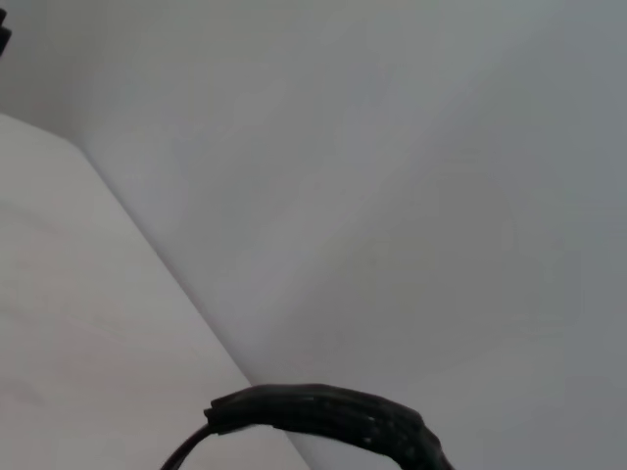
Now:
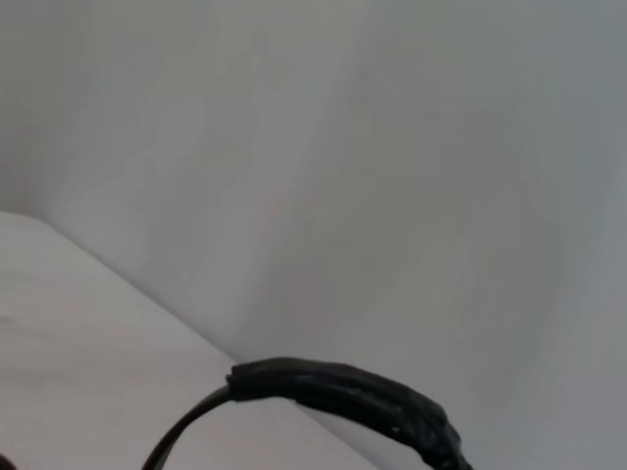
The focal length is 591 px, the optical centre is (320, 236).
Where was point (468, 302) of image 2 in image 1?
[536, 418]
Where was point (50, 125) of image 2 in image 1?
[109, 43]
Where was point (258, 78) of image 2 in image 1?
[357, 72]
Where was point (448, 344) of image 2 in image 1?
[497, 455]
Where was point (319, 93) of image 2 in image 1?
[426, 114]
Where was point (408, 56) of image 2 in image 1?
[547, 108]
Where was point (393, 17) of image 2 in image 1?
[543, 55]
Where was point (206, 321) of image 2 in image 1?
[226, 321]
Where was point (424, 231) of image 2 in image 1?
[507, 318]
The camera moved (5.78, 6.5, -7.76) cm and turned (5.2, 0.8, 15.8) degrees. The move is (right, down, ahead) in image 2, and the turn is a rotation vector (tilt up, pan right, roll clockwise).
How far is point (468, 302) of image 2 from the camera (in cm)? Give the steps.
In image 1: (536, 418)
Lens distortion: small
Corrected for the turn = (536, 418) rotated by (-5.2, -0.8, -15.8) degrees = (582, 410)
Disparity in x = 582 - 468 = 114 px
Pixels from centre = 582 - 320 = 262 px
Depth = (focal length * move right - pixels from centre * move ahead) / disparity = (591 * 5.78 - 262 * (-7.76)) / 114 = (3415.98 - (-2033.12)) / 114 = 5449.1 / 114 = 47.8 cm
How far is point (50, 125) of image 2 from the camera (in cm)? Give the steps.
In image 1: (109, 43)
Lens distortion: small
Corrected for the turn = (109, 43) rotated by (-5.2, -0.8, -15.8) degrees = (67, 163)
Disparity in y = 163 - 125 = 38 px
Pixels from centre = 163 - 236 = -73 px
Depth = (focal length * move down - pixels from centre * move ahead) / disparity = (591 * 6.5 - (-73) * (-7.76)) / 38 = (3841.5 - 566.48) / 38 = 3275.02 / 38 = 86.2 cm
